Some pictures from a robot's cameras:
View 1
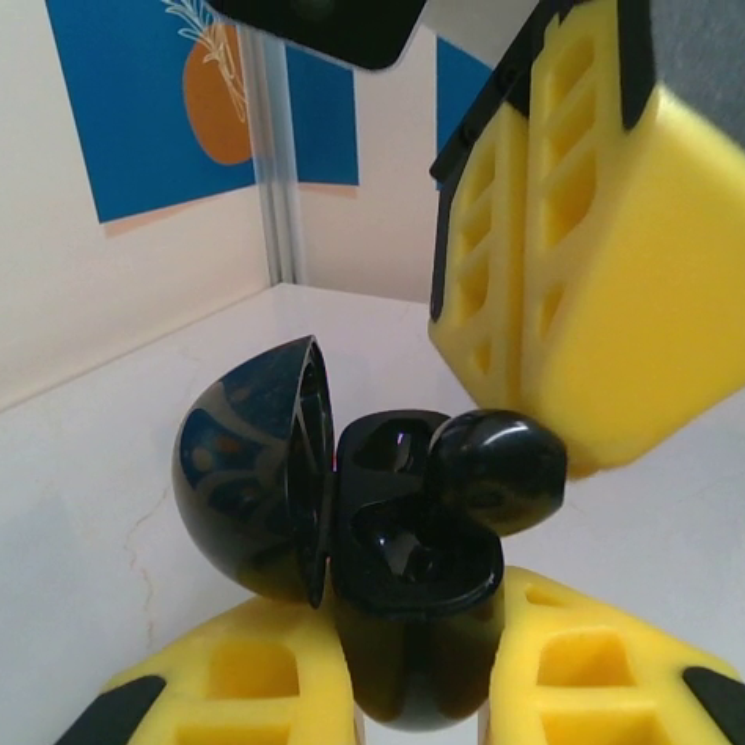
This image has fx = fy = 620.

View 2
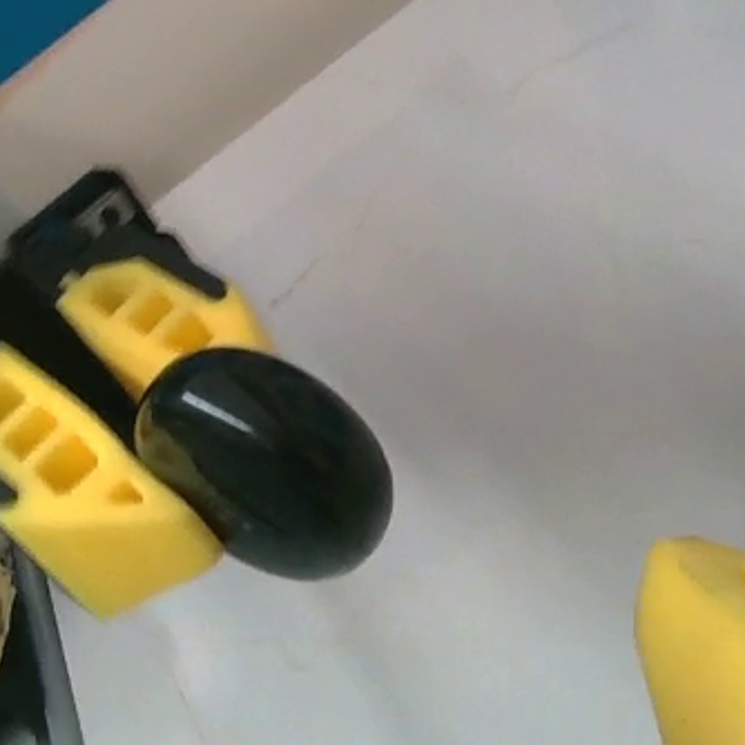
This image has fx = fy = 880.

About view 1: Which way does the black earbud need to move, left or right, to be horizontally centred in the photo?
Left
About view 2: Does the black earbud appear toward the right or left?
Left
